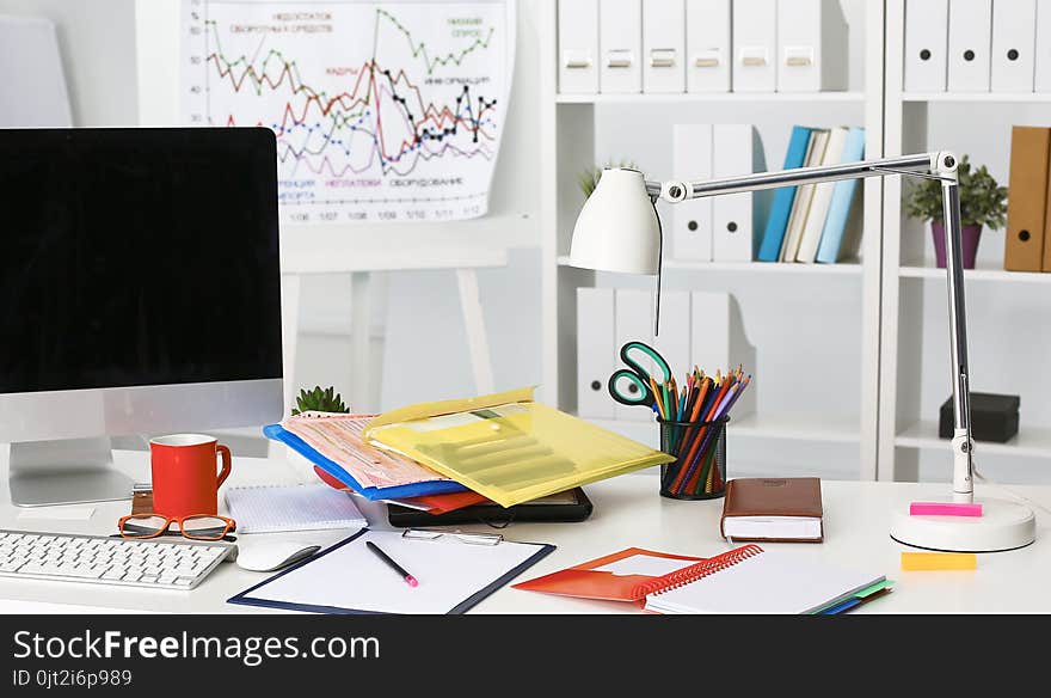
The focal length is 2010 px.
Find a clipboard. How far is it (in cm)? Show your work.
Position in the image: (382, 588)
Edges: (227, 600), (552, 550)
Apparent size = sqrt((552 - 227)^2 + (600 - 550)^2) = 329 px
True size: about 38.8 cm
Distance = focal length * true size / apparent size = 2010 * 38.8 / 329 = 237.0 cm
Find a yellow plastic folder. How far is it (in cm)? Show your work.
Position in the image: (509, 445)
Edges: (366, 428), (674, 459)
Apparent size = sqrt((674 - 366)^2 + (459 - 428)^2) = 310 px
True size: about 41.3 cm
Distance = focal length * true size / apparent size = 2010 * 41.3 / 310 = 267.8 cm
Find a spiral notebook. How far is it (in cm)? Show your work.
Position in the image: (715, 581)
Edges: (515, 585), (887, 588)
Apparent size = sqrt((887 - 515)^2 + (588 - 585)^2) = 372 px
True size: about 42.9 cm
Distance = focal length * true size / apparent size = 2010 * 42.9 / 372 = 231.8 cm
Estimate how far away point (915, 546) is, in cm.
247.7
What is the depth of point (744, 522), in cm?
251.0
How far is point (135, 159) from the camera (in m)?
2.699
